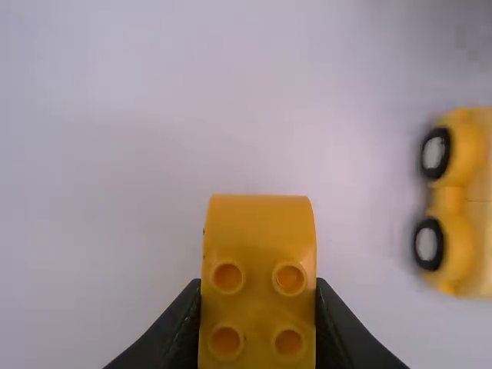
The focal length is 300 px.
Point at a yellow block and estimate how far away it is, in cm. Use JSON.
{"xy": [258, 268], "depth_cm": 8.5}
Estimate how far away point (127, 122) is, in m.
0.19
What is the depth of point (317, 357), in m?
0.08
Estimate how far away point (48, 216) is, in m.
0.19
